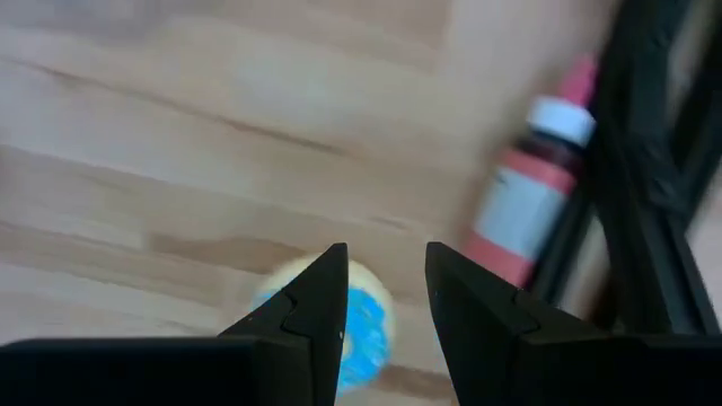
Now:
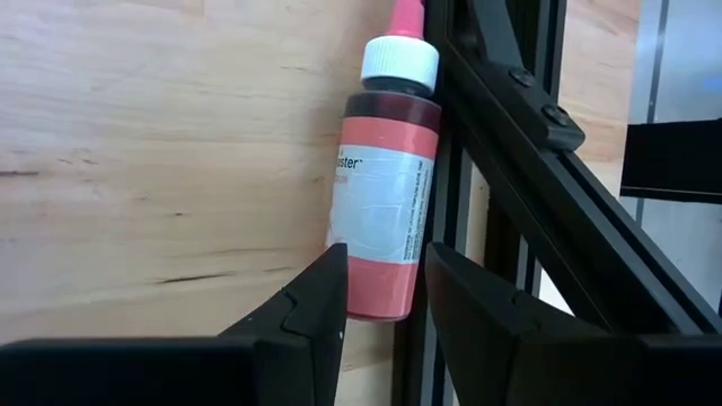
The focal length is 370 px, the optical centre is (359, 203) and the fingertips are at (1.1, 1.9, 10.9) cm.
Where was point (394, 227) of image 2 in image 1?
[520, 229]
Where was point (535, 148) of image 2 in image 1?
[638, 204]
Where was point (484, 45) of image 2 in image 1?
[629, 121]
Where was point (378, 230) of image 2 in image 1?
[508, 227]
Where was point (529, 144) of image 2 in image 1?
[634, 201]
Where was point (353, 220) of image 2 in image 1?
[493, 217]
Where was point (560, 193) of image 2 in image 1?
[638, 239]
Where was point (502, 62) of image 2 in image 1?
[644, 131]
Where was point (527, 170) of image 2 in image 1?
[624, 218]
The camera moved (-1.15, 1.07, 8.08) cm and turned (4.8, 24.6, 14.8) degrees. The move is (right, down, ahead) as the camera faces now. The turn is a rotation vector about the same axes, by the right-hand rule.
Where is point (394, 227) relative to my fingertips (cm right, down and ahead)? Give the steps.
In image 1: (520, 229)
Lens distortion: small
With the camera's turn undone = (520, 229) rotated by (-4.8, -24.6, -14.8) degrees = (359, 238)
Disparity in x = 359 − 394 = -35 px
Pixels from centre = 359 − 359 = 0 px
Depth = (focal length × move right − pixels from centre × move ahead) / disparity = (370 × (-1.15) − 0 × 8.08) / (-35) = (-425.5 − 0) / (-35) = -425.5 / (-35) = 12.2 cm
Right of the camera = (x − centre x) × depth / focal length = (394 − 359) × 12.2 / 370 = 1.2 cm
Down from the camera = (y − centre y) × depth / focal length = (227 − 203) × 12.2 / 370 = 0.8 cm
From the fingertips = (right, down, depth) − fingertips = (1.2, 0.8, 12.2) − (1.1, 1.9, 10.9) = (0.1, -1.1, 1.3) cm
Would the fingertips close on that exact spot? maybe
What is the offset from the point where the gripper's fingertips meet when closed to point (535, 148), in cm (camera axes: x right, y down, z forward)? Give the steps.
In image 1: (638, 204)
Lens distortion: small
With the camera's turn undone = (638, 204) rotated by (-4.8, -24.6, -14.8) degrees = (438, 192)
Disparity in x = 438 − 535 = -97 px
Pixels from centre = 438 − 359 = 79 px
Depth = (focal length × move right − pixels from centre × move ahead) / disparity = (370 × (-1.15) − 79 × 8.08) / (-97) = (-425.5 − 638.32) / (-97) = -1063.82 / (-97) = 11.0 cm
Right of the camera = (x − centre x) × depth / focal length = (535 − 359) × 11.0 / 370 = 5.2 cm
Down from the camera = (y − centre y) × depth / focal length = (148 − 203) × 11.0 / 370 = -1.6 cm
From the fingertips = (right, down, depth) − fingertips = (5.2, -1.6, 11.0) − (1.1, 1.9, 10.9) = (4.1, -3.5, 0.1) cm
Would the fingertips close on that exact spot? no
